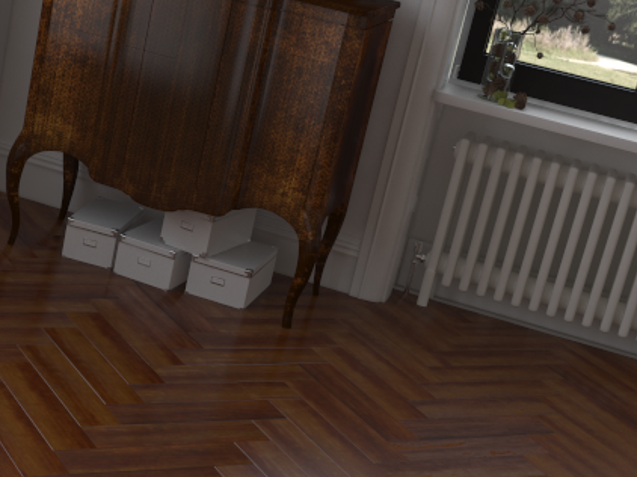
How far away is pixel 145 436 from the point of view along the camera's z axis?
3862 mm

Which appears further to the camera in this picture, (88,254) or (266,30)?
(88,254)

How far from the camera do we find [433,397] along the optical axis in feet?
15.3

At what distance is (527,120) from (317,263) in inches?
39.1

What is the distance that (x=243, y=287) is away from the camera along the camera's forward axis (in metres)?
5.06

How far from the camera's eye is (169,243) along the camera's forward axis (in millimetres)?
5105

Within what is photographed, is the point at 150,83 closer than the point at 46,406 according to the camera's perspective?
No

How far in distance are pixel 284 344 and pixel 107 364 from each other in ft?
2.53

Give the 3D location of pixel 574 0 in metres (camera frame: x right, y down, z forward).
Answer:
(1.00, -0.93, 5.38)

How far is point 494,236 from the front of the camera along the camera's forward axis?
549cm

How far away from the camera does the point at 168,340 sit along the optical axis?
182 inches

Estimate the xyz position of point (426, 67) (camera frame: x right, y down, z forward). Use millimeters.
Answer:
(415, -663, 5258)

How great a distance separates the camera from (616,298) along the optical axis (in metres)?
5.43

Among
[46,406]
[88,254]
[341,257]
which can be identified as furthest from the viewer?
[341,257]

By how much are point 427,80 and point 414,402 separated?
53.5 inches

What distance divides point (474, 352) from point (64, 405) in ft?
6.13

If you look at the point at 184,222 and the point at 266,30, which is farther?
the point at 184,222

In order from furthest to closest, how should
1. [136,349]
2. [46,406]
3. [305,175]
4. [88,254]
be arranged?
[88,254]
[305,175]
[136,349]
[46,406]

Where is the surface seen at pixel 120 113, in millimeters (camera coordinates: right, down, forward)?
(-727, -455, 4882)

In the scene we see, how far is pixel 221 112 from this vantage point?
4.79m

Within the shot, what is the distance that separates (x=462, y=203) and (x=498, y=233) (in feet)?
1.08

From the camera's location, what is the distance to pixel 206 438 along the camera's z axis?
3.95 metres

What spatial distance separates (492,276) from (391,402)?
1.22 metres
